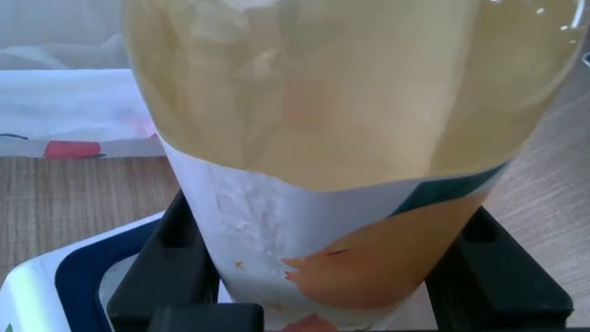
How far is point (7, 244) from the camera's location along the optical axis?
5.94 inches

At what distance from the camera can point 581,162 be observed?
0.317 meters

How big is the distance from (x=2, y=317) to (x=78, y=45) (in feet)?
0.519

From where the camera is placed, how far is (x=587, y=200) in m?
0.316

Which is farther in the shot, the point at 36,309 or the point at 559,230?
the point at 559,230

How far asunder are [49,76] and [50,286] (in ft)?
0.262

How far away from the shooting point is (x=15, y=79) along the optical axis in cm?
11.8

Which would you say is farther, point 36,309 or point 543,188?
point 543,188

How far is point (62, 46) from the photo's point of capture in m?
0.196

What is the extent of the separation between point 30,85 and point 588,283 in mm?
436

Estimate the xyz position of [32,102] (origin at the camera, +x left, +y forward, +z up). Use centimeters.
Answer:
(10.1, 12.2, 2.4)

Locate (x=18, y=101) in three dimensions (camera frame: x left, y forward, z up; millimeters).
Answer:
(105, 120, 24)

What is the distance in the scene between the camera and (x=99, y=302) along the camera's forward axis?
0.119 meters

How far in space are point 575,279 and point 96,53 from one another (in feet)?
1.450

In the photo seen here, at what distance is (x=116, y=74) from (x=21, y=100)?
0.121 ft

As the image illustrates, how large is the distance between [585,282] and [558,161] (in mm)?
113

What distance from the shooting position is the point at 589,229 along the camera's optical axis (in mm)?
313

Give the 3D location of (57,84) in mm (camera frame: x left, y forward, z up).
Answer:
(95, 126, 32)

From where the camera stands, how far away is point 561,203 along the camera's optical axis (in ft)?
1.076

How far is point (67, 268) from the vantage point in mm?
119
